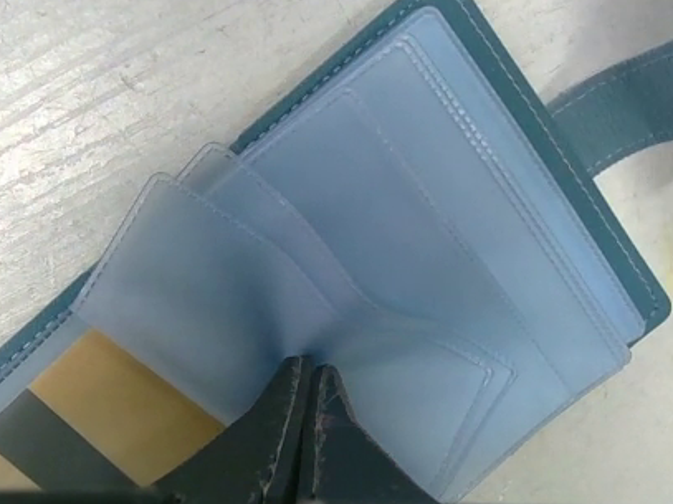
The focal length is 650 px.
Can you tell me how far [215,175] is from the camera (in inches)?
5.37

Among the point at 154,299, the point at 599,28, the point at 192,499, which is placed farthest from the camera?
the point at 599,28

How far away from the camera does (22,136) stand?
5.25 inches

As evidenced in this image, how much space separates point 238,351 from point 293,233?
0.028 metres

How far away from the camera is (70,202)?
137mm

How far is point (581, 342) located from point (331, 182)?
2.94 inches

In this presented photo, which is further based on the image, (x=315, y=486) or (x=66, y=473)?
(x=66, y=473)

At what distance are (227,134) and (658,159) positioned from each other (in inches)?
4.48

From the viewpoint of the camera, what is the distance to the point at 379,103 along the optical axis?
0.461 ft

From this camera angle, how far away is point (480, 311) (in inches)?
6.05

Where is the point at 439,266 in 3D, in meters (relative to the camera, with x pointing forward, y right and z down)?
(0.149, 0.023, 0.004)

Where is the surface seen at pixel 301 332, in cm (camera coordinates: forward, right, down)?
(14.5, -0.8, 1.8)

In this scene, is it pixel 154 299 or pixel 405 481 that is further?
pixel 154 299

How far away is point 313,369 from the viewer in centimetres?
13.7

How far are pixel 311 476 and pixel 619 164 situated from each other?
0.425 ft

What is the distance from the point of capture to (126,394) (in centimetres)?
13.6

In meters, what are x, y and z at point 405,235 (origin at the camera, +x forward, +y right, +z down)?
(0.147, 0.015, -0.003)

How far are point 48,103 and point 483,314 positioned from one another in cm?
10.6

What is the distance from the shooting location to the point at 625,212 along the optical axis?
0.174 metres

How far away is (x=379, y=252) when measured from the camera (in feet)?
0.480

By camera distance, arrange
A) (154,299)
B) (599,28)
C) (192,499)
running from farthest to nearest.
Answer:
(599,28)
(154,299)
(192,499)

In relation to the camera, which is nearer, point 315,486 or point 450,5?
point 315,486

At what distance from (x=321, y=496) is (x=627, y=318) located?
4.58 inches
